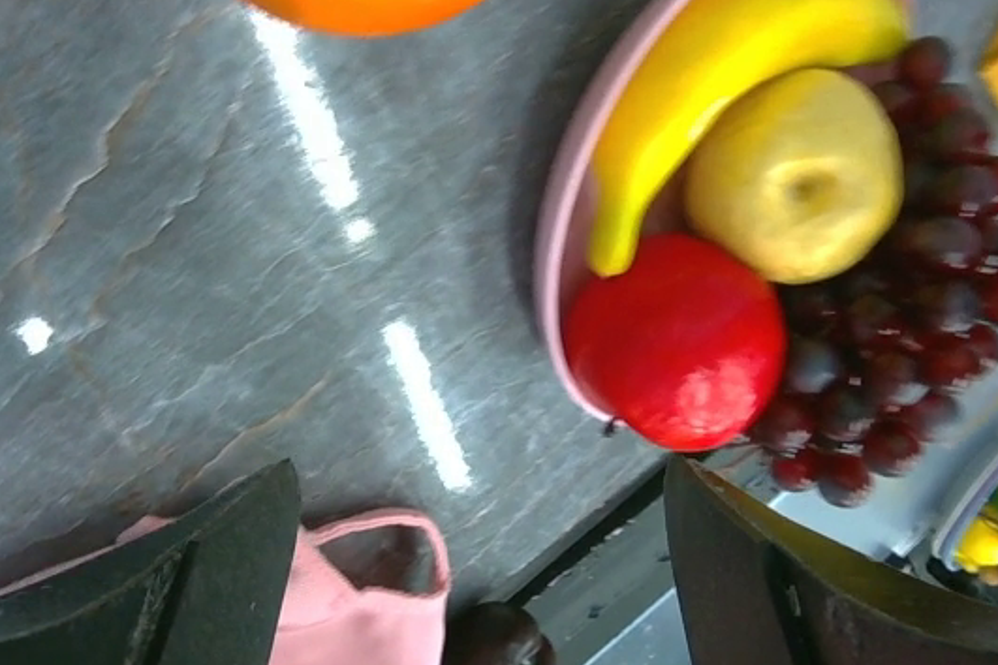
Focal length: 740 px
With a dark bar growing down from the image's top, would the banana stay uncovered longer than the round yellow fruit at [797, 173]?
no

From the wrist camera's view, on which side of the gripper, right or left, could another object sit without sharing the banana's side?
left

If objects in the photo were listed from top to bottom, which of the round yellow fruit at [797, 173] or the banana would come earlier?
the banana

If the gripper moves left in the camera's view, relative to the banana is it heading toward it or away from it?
away from it

